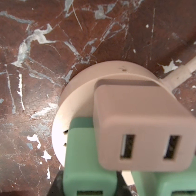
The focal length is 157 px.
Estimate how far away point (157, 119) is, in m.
0.060
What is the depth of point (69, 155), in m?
0.080
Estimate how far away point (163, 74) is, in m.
0.131
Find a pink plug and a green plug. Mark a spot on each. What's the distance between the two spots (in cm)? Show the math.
Pink plug: pixel (144, 124), depth ~ 6.0 cm
Green plug: pixel (88, 189), depth ~ 7.3 cm
Difference across the image ~ 3.8 cm
Depth difference = 7.3 - 6.0 = 1.3 cm
Distance = sqrt(difference across the image**2 + depth difference**2) = sqrt(3.8**2 + 1.3**2) = 4.0 cm
